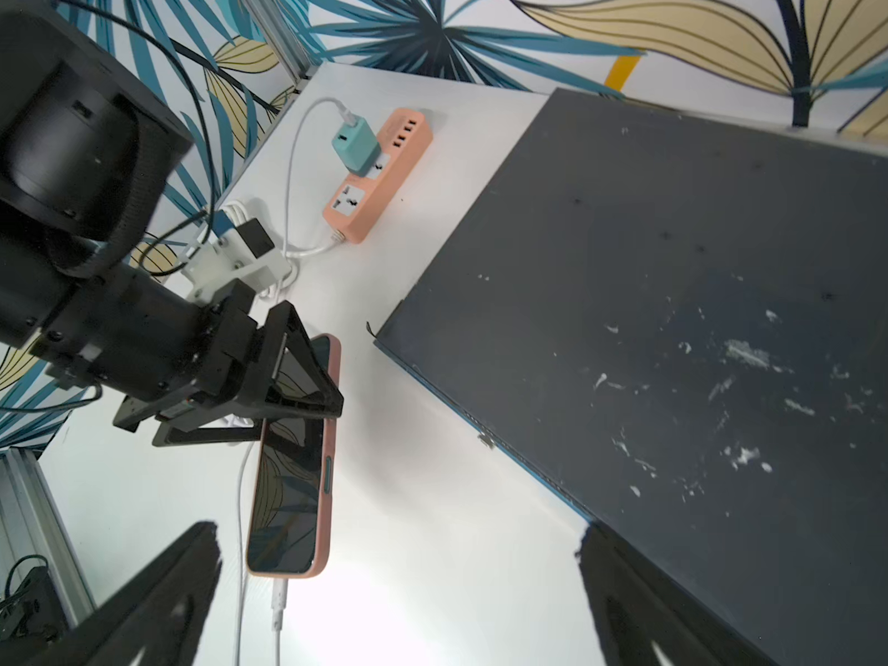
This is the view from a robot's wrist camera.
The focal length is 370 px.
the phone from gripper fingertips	159 mm.
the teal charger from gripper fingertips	388 mm.
